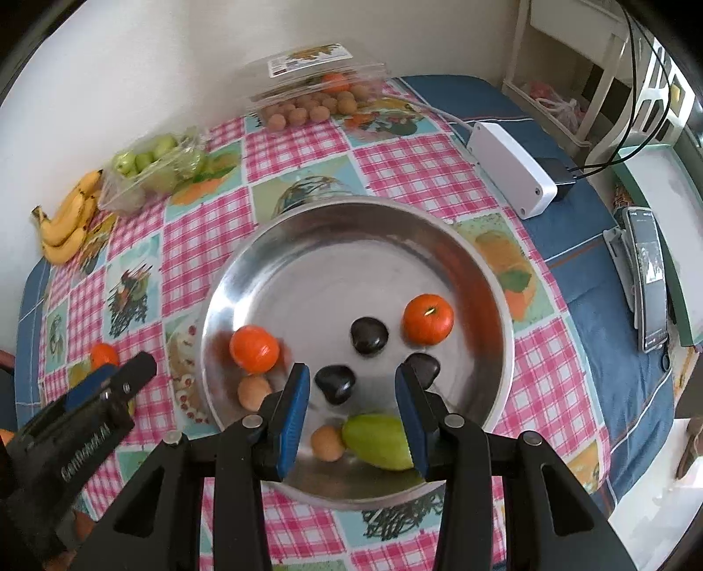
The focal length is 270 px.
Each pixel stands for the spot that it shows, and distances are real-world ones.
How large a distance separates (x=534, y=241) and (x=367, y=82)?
261 mm

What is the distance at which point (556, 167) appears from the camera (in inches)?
8.05

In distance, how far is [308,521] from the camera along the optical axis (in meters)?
0.15

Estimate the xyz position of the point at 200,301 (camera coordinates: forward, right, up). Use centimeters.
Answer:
(22.6, -14.1, 0.0)

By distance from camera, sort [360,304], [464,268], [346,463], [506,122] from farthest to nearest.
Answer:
[506,122], [360,304], [464,268], [346,463]

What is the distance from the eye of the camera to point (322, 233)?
22.2cm

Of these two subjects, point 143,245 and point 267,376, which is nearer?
point 267,376

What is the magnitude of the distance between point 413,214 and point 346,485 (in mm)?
204

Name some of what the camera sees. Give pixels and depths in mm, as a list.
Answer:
- bowl (307,232): 218 mm
- green fruit (377,442): 149 mm
- white box (509,175): 215 mm
- orange (255,348): 175 mm

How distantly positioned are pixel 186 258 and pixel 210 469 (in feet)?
0.81

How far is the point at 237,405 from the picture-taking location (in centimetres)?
18.0

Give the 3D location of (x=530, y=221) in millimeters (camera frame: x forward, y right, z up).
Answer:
(223, 185, 82)

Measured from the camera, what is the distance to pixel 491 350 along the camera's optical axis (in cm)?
16.8

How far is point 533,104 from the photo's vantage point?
0.30 m

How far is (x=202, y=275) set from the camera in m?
0.24

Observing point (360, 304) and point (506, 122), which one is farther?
point (506, 122)

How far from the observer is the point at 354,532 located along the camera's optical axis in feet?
0.49

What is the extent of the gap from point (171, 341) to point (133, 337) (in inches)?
2.58
